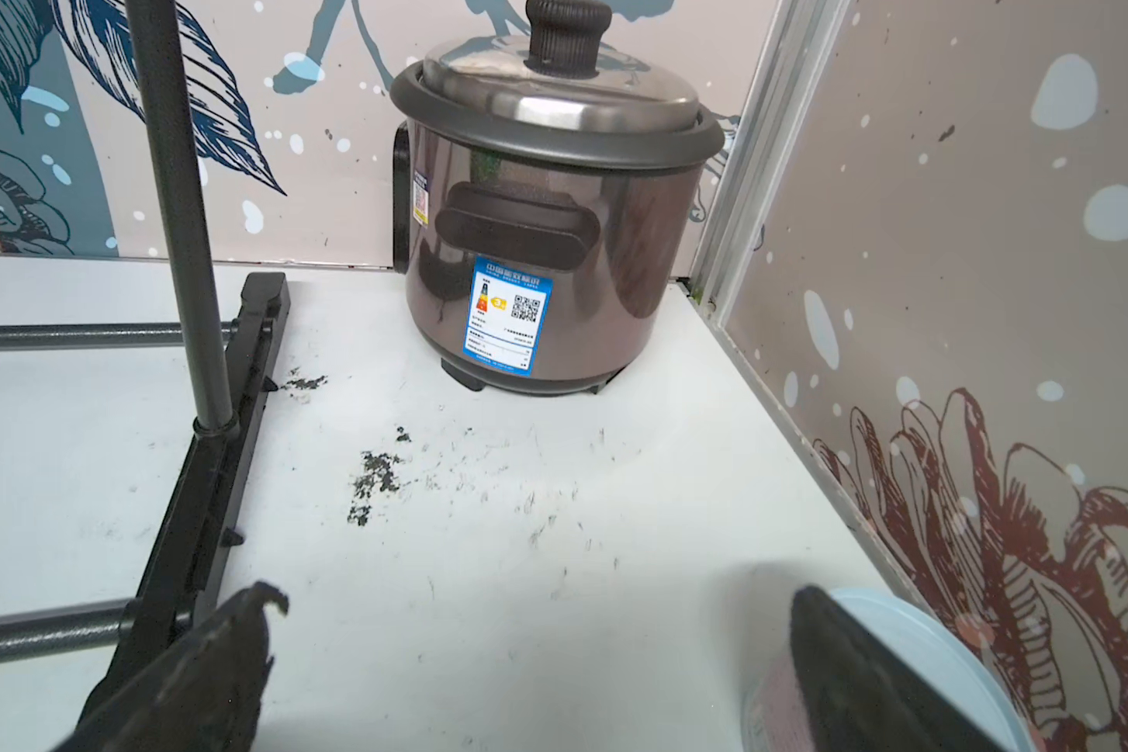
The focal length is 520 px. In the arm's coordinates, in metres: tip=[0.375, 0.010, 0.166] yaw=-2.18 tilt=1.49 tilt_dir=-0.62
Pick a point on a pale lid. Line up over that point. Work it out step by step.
Pale lid: at (939, 659)
Going straight down, the gripper lands: below the image
Gap right in the image ≈ 0.167 m
Gap up in the image ≈ 0.052 m
Image right, in the arm's axes = (cos(yaw), sin(yaw)) = (cos(-2.18), sin(-2.18)) = (-0.572, -0.820)
Image up, in the arm's axes = (-sin(yaw), cos(yaw)) = (0.820, -0.572)
Move = gap right × image right + gap up × image up = 0.167 × (-0.572, -0.820) + 0.052 × (0.820, -0.572) = (-0.053, -0.167) m
Goal = tip + move = (0.375, 0.010) + (-0.053, -0.167) = (0.322, -0.157) m
Length of the move = √((-0.053)² + (-0.167)²) = 0.175 m
Lined up before moving (within 0.02 m)? 0.175 ≥ 0.02, so no
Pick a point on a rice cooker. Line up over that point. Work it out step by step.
Rice cooker: at (555, 202)
Going straight down, the gripper lands: below the image
Gap right in the image ≈ 0.010 m
Gap up in the image ≈ 0.204 m
Image right, in the arm's axes = (cos(yaw), sin(yaw)) = (cos(-2.18), sin(-2.18)) = (-0.572, -0.820)
Image up, in the arm's axes = (-sin(yaw), cos(yaw)) = (0.820, -0.572)
Move = gap right × image right + gap up × image up = 0.010 × (-0.572, -0.820) + 0.204 × (0.820, -0.572) = (0.162, -0.125) m
Goal = tip + move = (0.375, 0.010) + (0.162, -0.125) = (0.537, -0.115) m
Length of the move = √(0.162² + (-0.125)²) = 0.205 m
Lined up before moving (within 0.02 m)? 0.205 ≥ 0.02, so no
